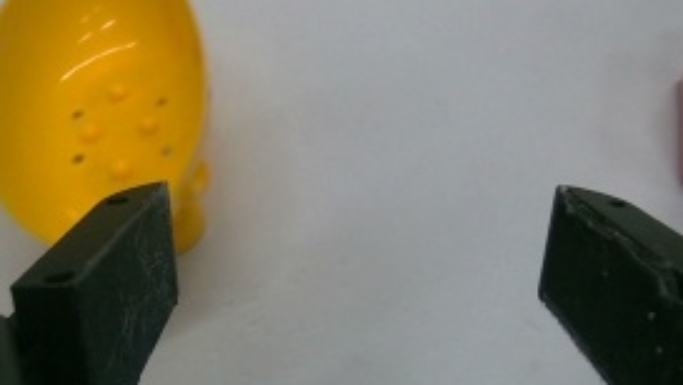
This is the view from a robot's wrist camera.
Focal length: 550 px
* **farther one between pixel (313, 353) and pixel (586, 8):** Pixel (586, 8)
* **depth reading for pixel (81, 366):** 2.8in
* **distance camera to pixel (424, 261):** 8.6in
